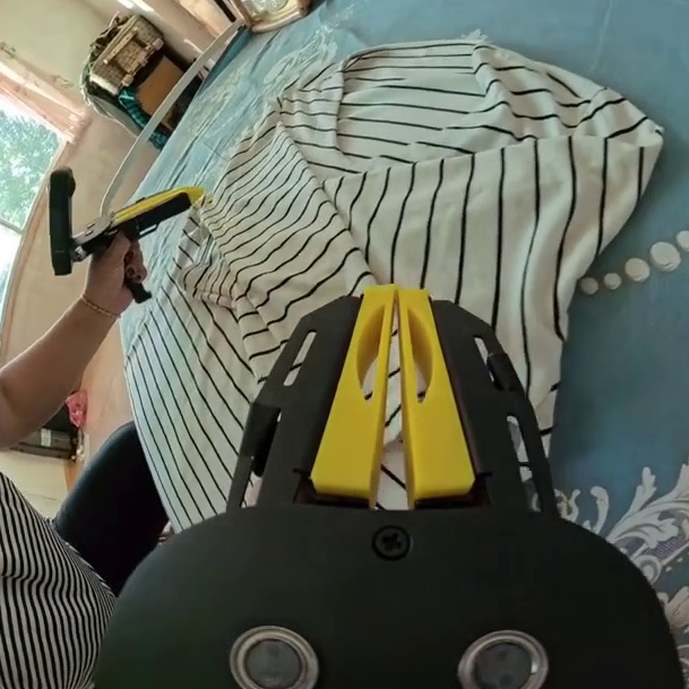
Which is closest to the camera between point (229, 428) and point (599, 448)?
=> point (599, 448)
is the shirt at (446, 177) closer than 400 millimeters to the camera
Answer yes or no.
=> yes
